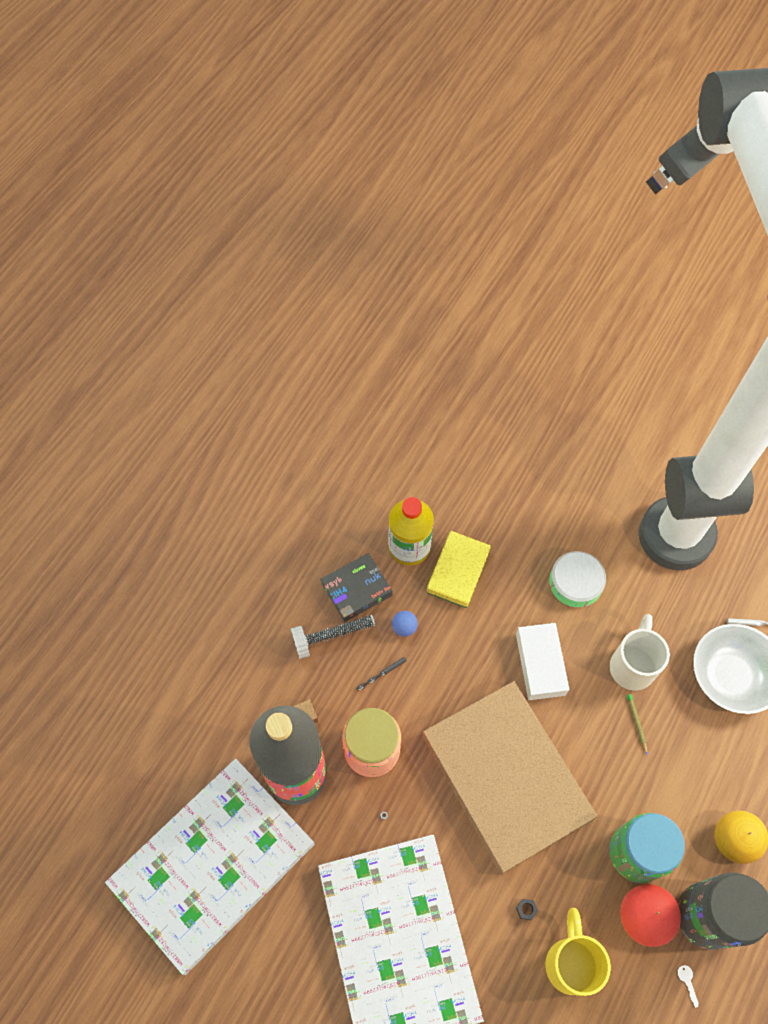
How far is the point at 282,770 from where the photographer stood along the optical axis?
1294mm

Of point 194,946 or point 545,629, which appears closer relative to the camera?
point 194,946

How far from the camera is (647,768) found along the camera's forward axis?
1534mm

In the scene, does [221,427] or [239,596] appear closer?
[239,596]

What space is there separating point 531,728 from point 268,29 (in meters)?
1.552

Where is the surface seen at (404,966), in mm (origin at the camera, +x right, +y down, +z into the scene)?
(28, 613, 1399)

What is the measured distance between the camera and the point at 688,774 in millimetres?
1531

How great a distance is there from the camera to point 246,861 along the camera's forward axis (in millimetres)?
1451

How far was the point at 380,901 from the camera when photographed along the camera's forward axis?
1433mm

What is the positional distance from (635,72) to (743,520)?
1.013 metres

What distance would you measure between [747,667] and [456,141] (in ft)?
3.771

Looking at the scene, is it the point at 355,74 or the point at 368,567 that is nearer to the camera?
the point at 368,567

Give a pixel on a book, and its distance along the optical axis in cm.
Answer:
(209, 866), 144.8 cm

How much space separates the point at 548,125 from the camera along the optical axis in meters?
2.067

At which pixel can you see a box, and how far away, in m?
[356,587], 1.625 m

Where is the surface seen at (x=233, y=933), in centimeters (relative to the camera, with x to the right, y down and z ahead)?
(-20.9, 58.4, 143.7)

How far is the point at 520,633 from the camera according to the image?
1585 mm

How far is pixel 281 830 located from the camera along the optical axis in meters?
1.469

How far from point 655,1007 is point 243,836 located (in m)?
0.607
